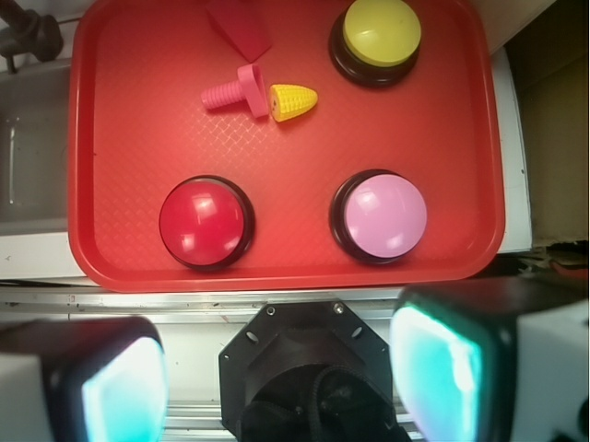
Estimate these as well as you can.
Input: How far is the yellow button at (380, 33) from where the picture was taken in centimeters? Tell me briefly.
Output: 25.9 cm.
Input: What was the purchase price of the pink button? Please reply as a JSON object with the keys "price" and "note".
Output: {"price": null, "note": "The purchase price cannot be determined from the photo."}
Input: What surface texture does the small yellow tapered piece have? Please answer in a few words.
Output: Bumpy, like corn kernels
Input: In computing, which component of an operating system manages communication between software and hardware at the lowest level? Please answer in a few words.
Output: The kernel
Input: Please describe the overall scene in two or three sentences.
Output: A red tray holds three dome-shaped buttons in red, pink and yellow, together with a few small plastic pieces. Part of a sink is visible to the left of the tray. Dark gripper parts with bright, bluish-lit surfaces appear along the lower edge of the view.
